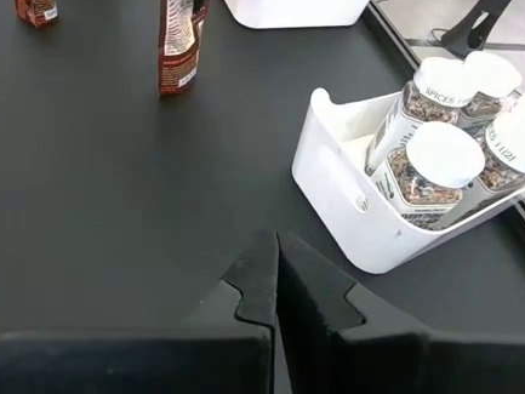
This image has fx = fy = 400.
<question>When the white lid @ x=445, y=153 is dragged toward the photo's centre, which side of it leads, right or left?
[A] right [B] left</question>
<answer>[B] left</answer>
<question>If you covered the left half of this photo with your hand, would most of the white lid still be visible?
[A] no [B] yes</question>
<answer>[B] yes</answer>
